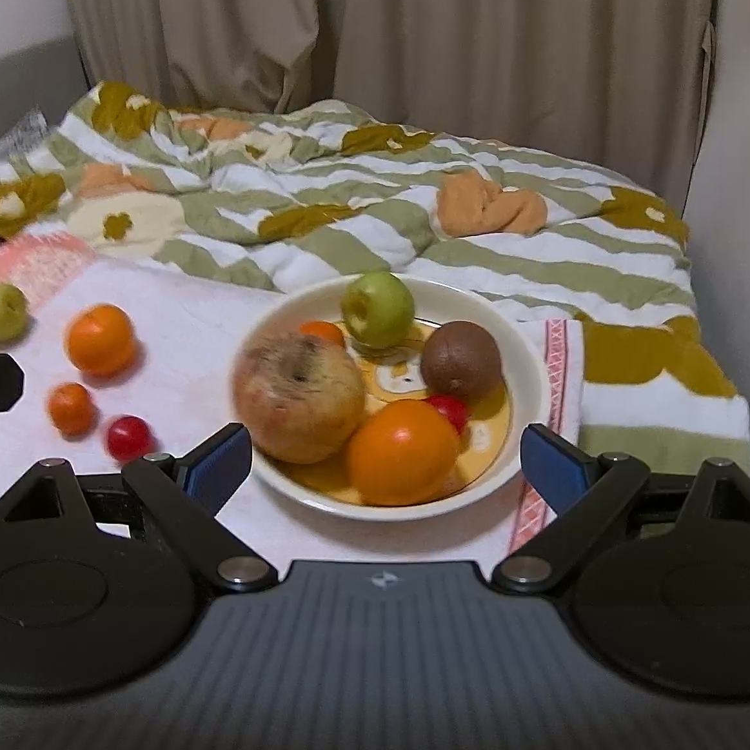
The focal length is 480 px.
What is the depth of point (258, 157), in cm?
110.6
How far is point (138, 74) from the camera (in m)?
1.429
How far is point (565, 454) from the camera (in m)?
0.106
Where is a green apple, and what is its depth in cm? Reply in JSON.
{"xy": [2, 309], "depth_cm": 32.6}
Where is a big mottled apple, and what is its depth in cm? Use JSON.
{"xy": [299, 405], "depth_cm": 22.8}
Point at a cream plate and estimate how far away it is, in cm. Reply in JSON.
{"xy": [527, 357], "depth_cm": 30.2}
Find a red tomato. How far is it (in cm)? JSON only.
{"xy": [128, 435], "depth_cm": 25.7}
